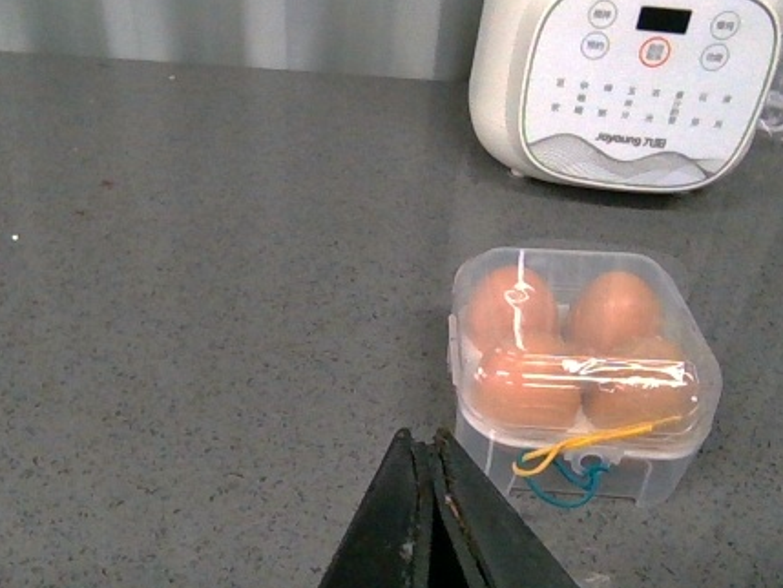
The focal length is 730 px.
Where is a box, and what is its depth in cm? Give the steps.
Location: (579, 355)
Opposite edges: (453, 377), (720, 377)
Size in the image = 720 - 453 = 267 px
Actual size ≈ 9.9 cm
Distance = focal length * actual size / size in the image = 730 * 9.9 / 267 = 27.1 cm
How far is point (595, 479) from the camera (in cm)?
28.4
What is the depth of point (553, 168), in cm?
50.6
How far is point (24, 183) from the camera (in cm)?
50.8
